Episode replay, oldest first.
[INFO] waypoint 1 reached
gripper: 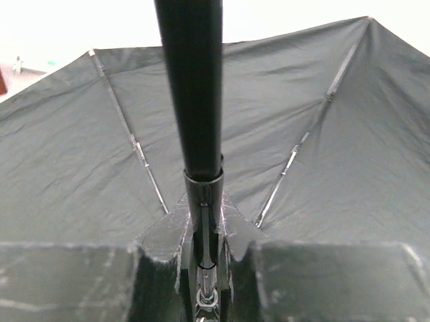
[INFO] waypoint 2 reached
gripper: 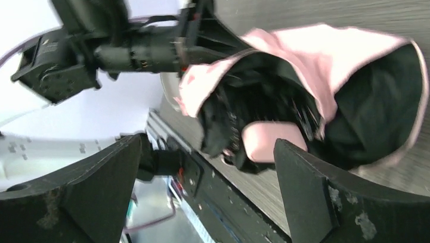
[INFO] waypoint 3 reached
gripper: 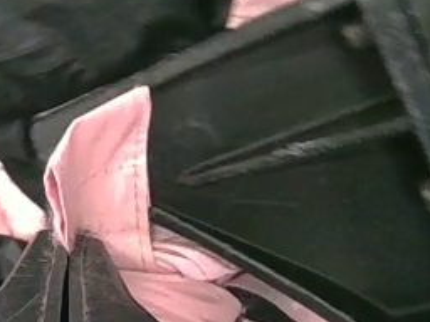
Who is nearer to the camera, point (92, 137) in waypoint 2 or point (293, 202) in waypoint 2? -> Point (293, 202) in waypoint 2
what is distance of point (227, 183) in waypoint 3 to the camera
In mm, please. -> 141 mm
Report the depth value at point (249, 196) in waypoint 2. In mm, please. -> 392 mm
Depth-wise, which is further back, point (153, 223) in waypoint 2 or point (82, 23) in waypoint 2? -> Point (153, 223) in waypoint 2
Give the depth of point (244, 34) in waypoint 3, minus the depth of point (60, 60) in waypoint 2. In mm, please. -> -157 mm
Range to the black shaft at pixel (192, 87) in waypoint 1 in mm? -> 52 mm
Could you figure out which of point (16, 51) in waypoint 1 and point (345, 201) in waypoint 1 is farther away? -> Point (16, 51) in waypoint 1
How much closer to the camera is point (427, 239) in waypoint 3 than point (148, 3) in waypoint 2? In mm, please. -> 598 mm
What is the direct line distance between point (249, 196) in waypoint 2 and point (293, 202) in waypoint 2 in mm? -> 285 mm
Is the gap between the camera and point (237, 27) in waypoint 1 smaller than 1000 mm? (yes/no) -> Yes
